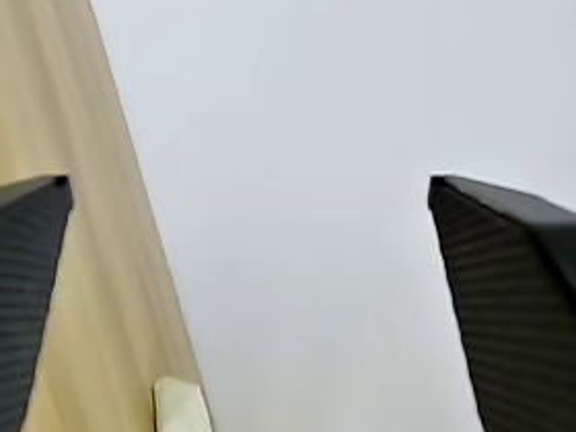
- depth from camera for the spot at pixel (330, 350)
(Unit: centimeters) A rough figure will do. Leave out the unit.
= 69
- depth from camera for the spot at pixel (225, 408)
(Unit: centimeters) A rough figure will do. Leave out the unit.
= 70
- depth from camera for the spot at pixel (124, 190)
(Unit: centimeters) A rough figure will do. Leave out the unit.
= 59
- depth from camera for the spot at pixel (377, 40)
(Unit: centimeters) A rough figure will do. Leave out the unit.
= 61
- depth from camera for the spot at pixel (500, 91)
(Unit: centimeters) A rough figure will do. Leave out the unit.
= 63
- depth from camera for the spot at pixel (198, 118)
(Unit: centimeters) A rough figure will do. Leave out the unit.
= 62
